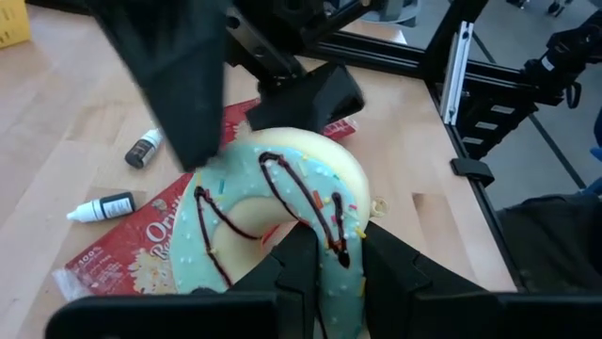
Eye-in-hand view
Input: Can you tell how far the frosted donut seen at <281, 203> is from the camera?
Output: 3.4 inches
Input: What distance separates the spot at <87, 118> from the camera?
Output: 12.4 inches
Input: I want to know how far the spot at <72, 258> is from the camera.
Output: 9.1 inches
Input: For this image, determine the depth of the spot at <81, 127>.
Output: 12.1 inches
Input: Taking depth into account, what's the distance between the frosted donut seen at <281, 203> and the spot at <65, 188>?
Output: 10.6 inches
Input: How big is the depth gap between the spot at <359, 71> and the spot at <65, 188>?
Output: 8.9 inches
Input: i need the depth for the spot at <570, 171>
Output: 71.7 inches
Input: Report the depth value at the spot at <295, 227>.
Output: 3.7 inches
